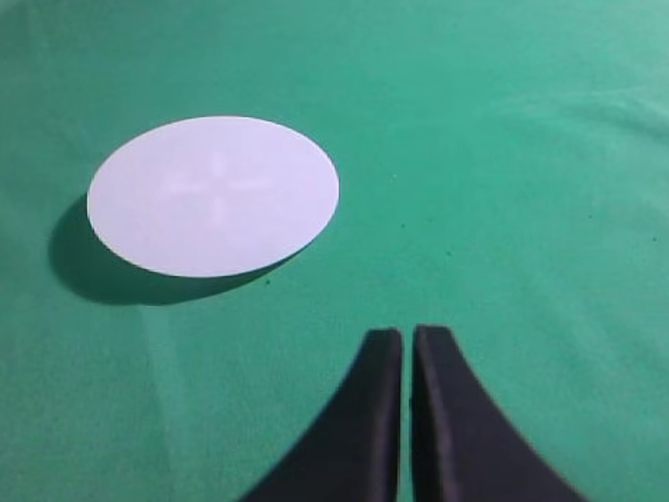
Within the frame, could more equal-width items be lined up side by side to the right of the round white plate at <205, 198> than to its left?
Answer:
yes
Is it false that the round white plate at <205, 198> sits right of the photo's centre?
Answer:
yes
